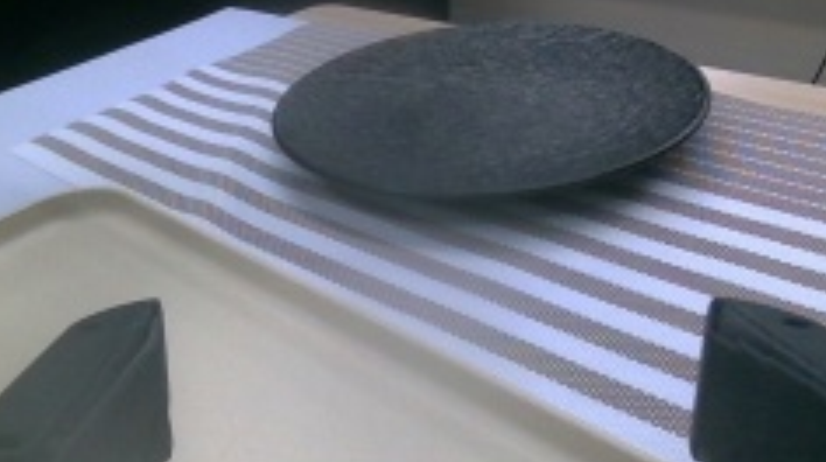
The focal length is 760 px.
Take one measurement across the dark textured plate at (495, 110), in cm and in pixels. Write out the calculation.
Real span ~ 20.0 cm
Edges: (274, 129), (710, 90)
Span in pixels = sqrt((710 - 274)**2 + (129 - 90)**2) = 438 px
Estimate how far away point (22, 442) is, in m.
0.07
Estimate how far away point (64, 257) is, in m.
0.33
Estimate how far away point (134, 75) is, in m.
0.52
